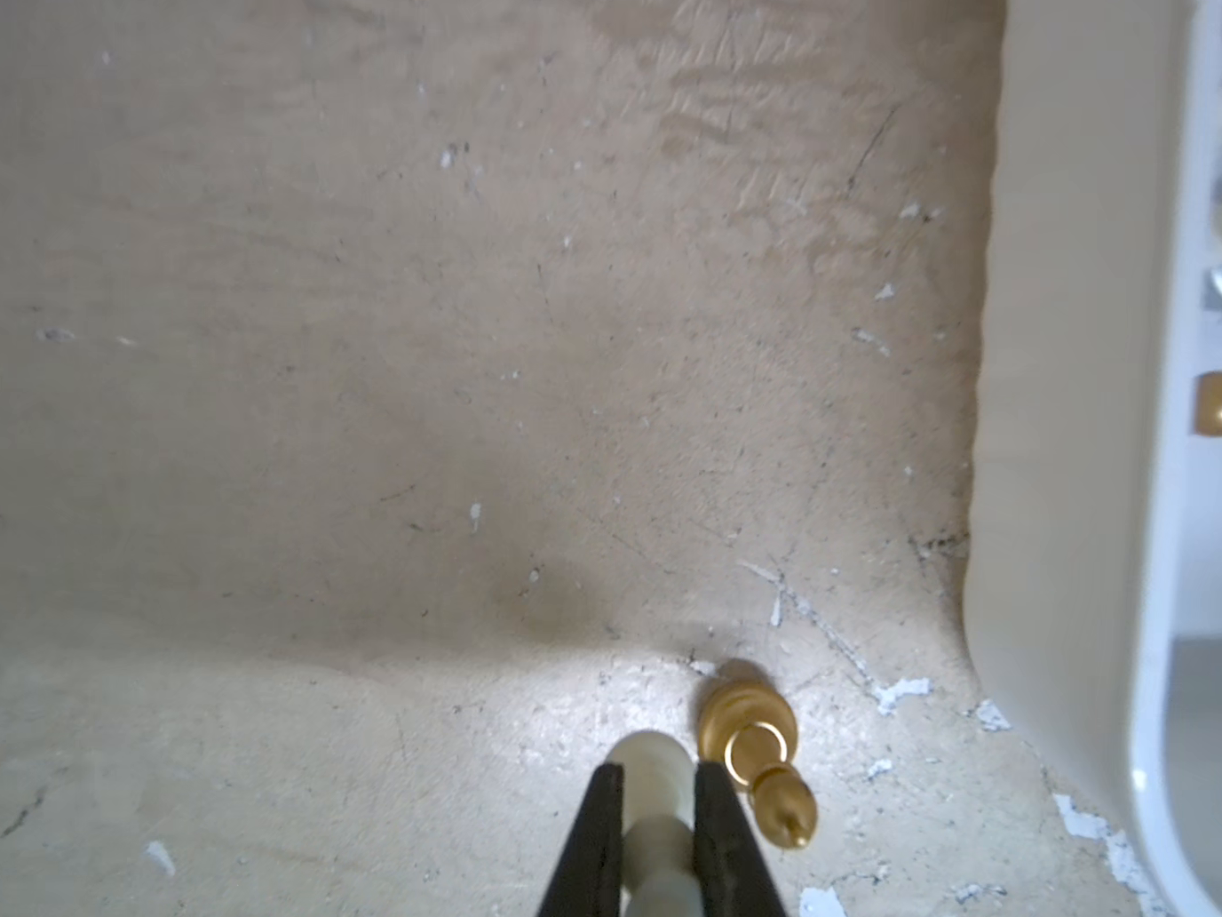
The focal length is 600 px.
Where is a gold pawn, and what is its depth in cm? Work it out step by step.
Location: (750, 734)
Opposite edges: (733, 681), (774, 843)
Span in the image = √((774 - 733)² + (843 - 681)²) = 167 px
Real span ≈ 3.6 cm
Distance = focal length × real span / span in the image = 600 × 3.6 / 167 = 12.9 cm
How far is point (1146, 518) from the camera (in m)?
0.10
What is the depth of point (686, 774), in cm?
10.7
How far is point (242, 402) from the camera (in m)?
0.14
